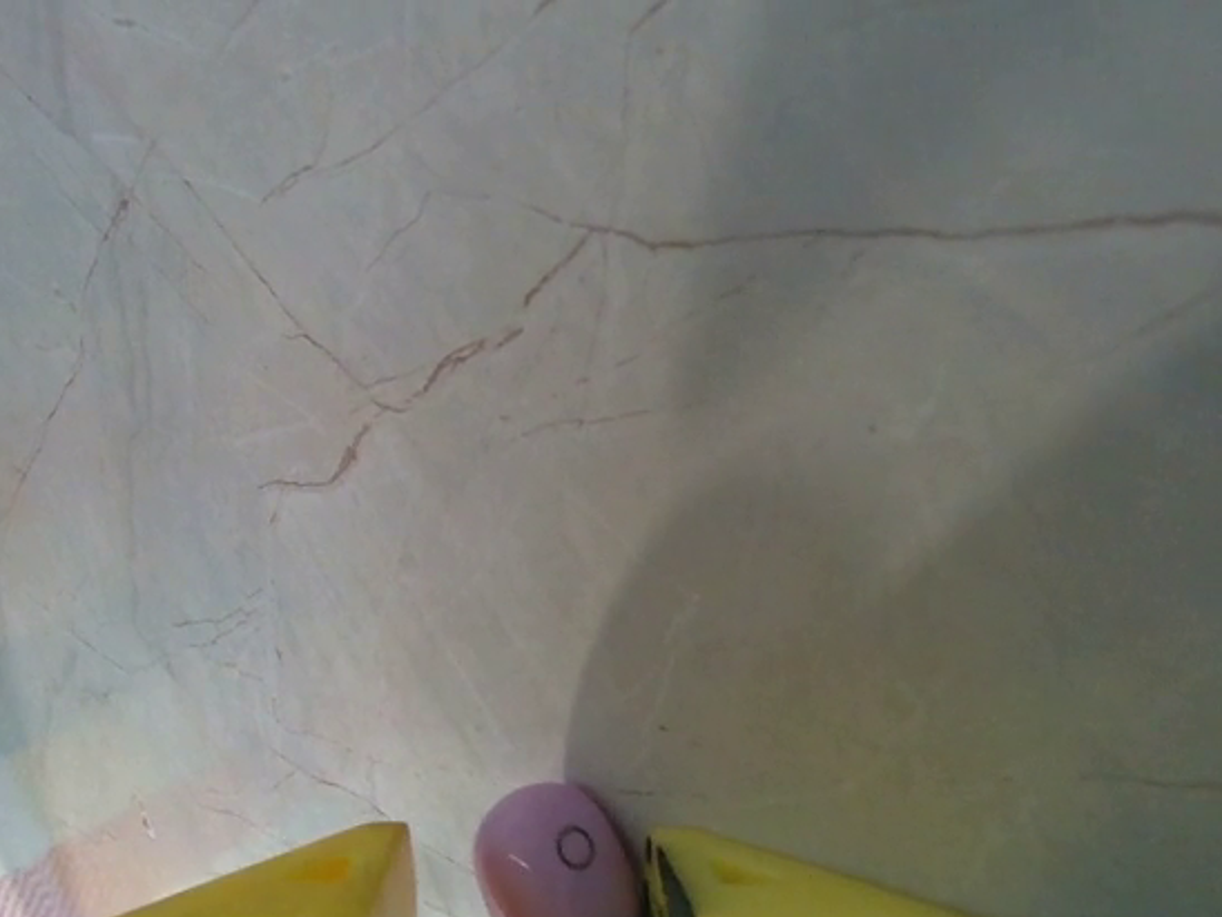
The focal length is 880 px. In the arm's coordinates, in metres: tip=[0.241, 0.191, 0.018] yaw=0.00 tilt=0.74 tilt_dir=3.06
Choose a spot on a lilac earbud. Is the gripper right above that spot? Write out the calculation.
Lilac earbud: pixel (558, 880)
Where the gripper would land: (529, 869)
Error right in the picture ~ 0.006 m
Error up in the picture ~ 0.004 m
Picture right, in the arm's axes = (cos(yaw), sin(yaw)) = (cos(0.00), sin(0.00)) = (1.000, 0.000)
Picture up, in the arm's axes = (-sin(yaw), cos(yaw)) = (0.000, 1.000)
Move = error right * picture right + error up * picture up = 0.006 * (1.000, 0.000) + 0.004 * (0.000, 1.000) = (0.006, 0.004) m
New position = tip + move = (0.241, 0.191) + (0.006, 0.004) = (0.247, 0.195) m
Distance to move = sqrt(0.006**2 + 0.004**2) = 0.007 m
Lined up (within 0.02 m)? 0.007 < 0.02, so yes
